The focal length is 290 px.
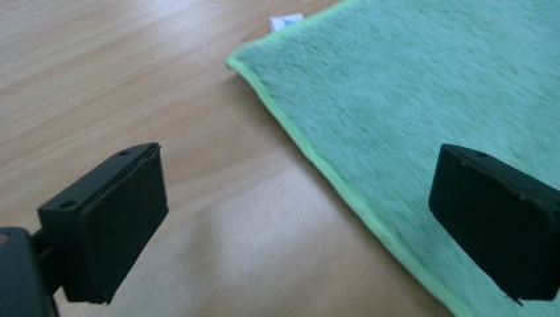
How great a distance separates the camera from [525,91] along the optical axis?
0.485 ft

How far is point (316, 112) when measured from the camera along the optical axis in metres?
0.146

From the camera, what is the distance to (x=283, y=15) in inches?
7.05

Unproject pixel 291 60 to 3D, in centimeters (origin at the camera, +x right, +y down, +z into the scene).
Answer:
(0.6, -5.3, 15.5)

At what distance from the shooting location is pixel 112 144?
14.0 centimetres

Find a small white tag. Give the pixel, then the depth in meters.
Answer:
[287, 21], 0.175 meters

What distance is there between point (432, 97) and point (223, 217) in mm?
121

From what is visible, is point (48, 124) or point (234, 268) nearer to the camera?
point (234, 268)

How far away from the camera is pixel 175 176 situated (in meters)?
0.132

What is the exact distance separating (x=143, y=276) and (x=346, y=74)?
0.135m

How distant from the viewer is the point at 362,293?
0.110m

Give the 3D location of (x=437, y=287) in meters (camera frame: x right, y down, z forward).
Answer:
(0.061, 0.050, 0.111)

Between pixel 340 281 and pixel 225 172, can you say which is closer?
pixel 340 281

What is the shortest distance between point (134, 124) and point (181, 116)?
0.024 metres

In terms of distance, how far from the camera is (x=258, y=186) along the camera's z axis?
13.0 centimetres

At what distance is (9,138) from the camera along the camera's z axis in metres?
0.141

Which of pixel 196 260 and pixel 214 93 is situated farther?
pixel 214 93

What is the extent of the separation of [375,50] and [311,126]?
6.1cm
